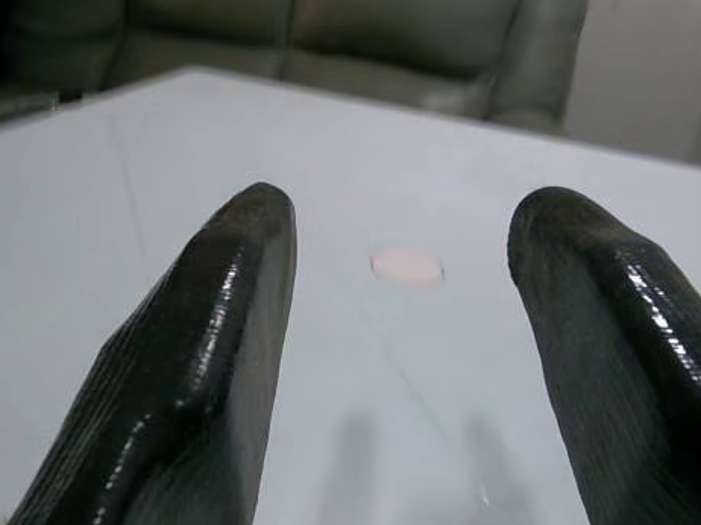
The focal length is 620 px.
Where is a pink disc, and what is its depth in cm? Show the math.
Location: (404, 266)
Edge pixels: (368, 263), (444, 272)
Apparent size = √((444 − 368)² + (272 − 263)²) = 77 px
Physical size ≈ 4.9 cm
Depth = focal length × physical size ÷ apparent size = 620 × 4.9 ÷ 77 = 39.5 cm
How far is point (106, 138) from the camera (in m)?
0.557
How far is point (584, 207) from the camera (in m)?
0.090
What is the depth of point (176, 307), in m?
0.064
